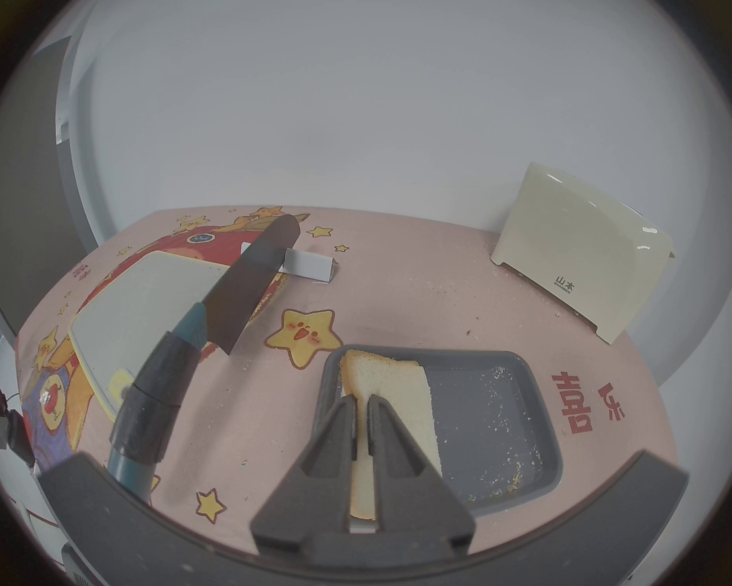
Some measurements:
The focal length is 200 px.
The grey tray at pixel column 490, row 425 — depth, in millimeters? 108 mm, roughly.
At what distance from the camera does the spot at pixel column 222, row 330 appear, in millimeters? The camera is 118 mm from the spot at pixel column 222, row 330.
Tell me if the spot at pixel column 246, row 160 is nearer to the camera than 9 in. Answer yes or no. no
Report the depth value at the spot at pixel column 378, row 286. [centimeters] 21.6 cm from the camera.
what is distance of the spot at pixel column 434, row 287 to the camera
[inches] Somewhere near 8.8 in.
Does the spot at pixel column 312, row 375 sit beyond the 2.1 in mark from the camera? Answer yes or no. yes
